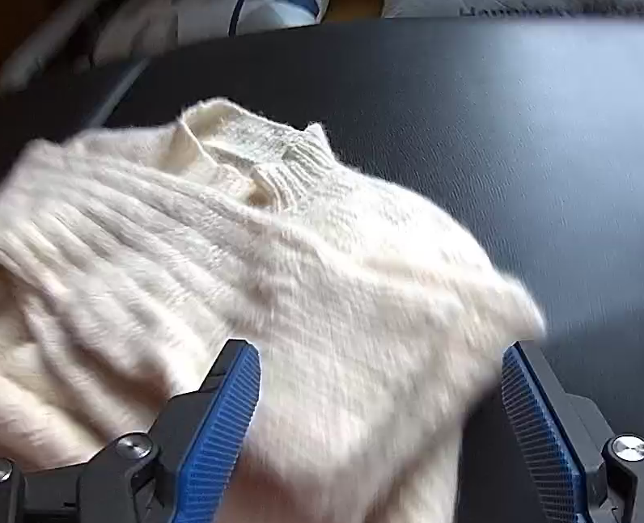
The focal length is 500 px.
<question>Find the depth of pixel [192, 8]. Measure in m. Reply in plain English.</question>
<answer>The z-distance from the camera to pixel [192, 8] is 0.762 m.</answer>
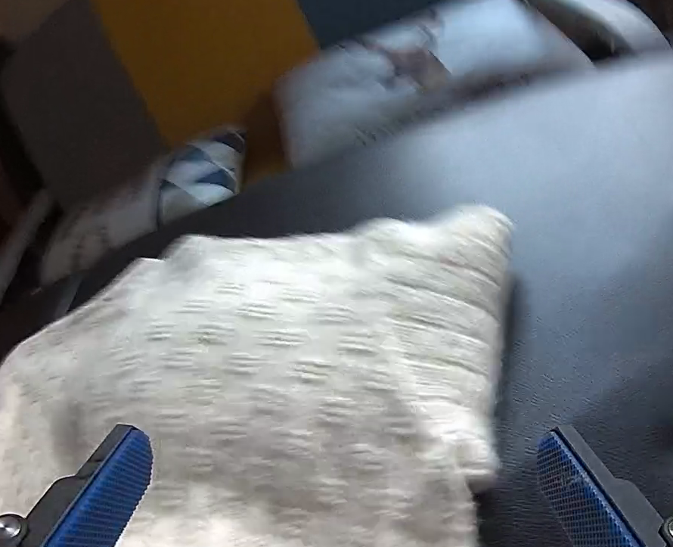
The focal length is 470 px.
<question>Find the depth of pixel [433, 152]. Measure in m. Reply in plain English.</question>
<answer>The z-distance from the camera to pixel [433, 152] is 0.377 m.</answer>
